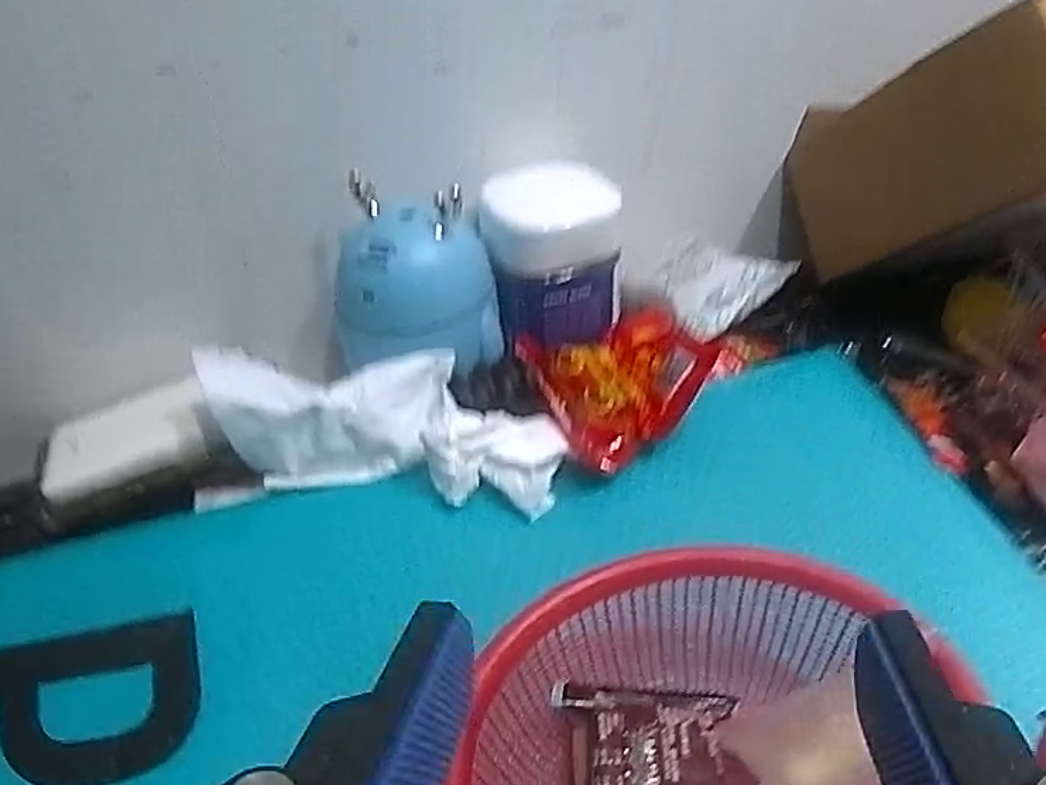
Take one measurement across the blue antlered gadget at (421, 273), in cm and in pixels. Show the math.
Real size: about 7.8 cm
Edge pixels: (335, 270), (492, 276)
Apparent size = sqrt((492 - 335)^2 + (276 - 270)^2) = 157 px
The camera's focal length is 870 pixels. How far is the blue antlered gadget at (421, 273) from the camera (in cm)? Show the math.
Distance from the camera = focal length * real size / apparent size = 870 * 7.8 / 157 = 43.2 cm
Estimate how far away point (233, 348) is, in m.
0.442
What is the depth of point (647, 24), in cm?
44.8
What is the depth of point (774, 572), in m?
0.313
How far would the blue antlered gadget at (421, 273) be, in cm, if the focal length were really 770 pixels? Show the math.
Distance from the camera = focal length * real size / apparent size = 770 * 7.8 / 157 = 38.3 cm
